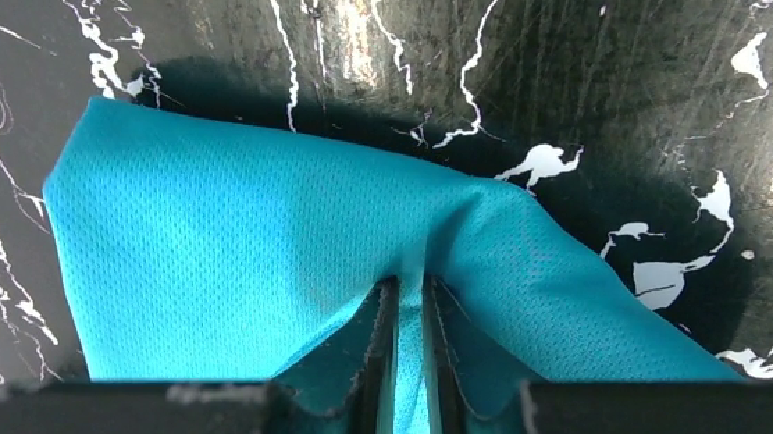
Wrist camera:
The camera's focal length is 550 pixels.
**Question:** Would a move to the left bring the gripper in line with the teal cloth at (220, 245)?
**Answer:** Yes.

